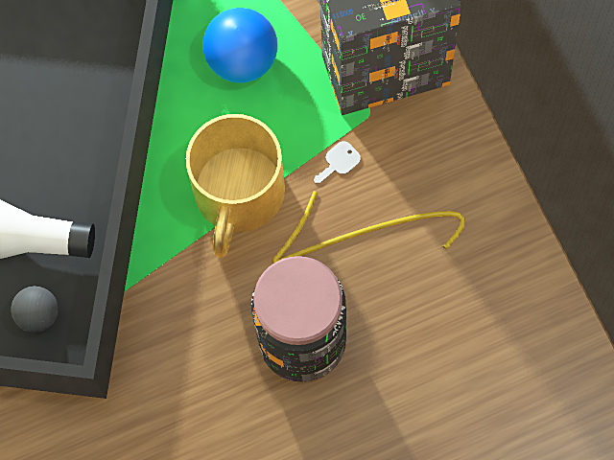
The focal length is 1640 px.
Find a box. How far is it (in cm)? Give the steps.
Pixel: (387, 48)
Endpoints: (322, 57), (453, 57)
Size in the image = 453 - 322 = 131 px
Actual size: about 11.9 cm
Depth = focal length * actual size / size in the image = 1640 * 11.9 / 131 = 149.0 cm
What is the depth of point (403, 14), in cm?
132.5
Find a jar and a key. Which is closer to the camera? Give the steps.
Jar: at (299, 318), depth: about 127.8 cm
Key: at (340, 161), depth: about 146.1 cm
Compare the depths: 127.8 < 146.1
Answer: jar
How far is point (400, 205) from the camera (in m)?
1.45
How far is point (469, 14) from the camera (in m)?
2.10
